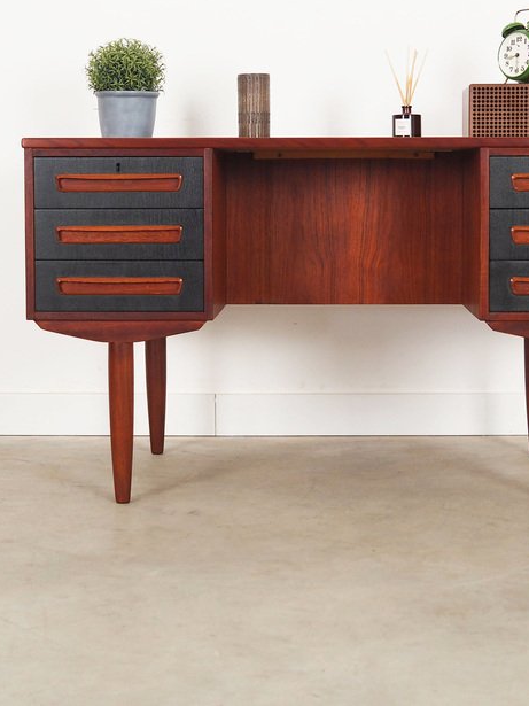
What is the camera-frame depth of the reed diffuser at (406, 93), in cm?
234.0
